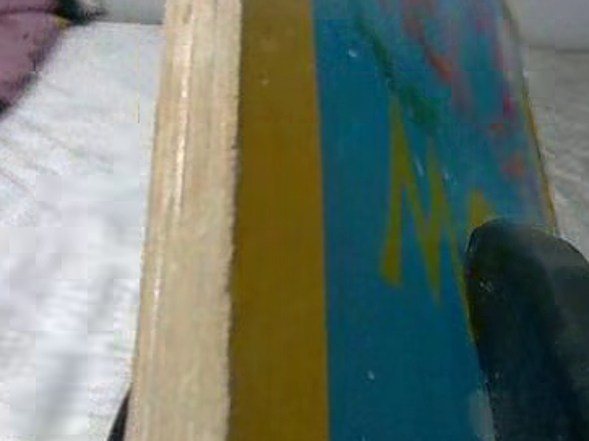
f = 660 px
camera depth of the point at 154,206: 0.069 metres
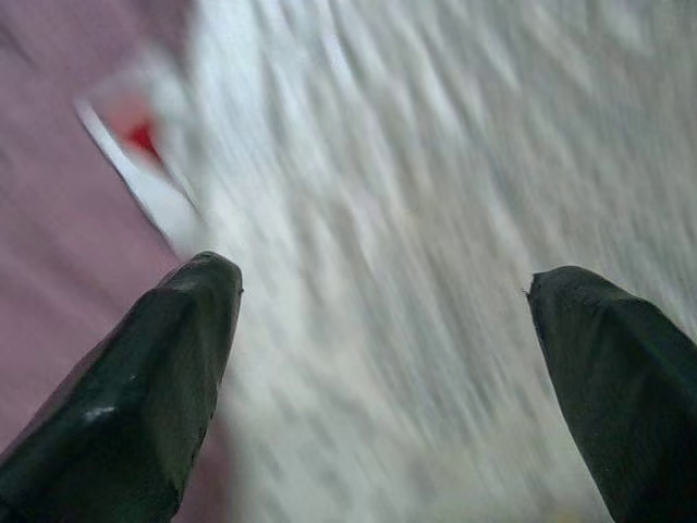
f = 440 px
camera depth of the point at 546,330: 0.097 metres
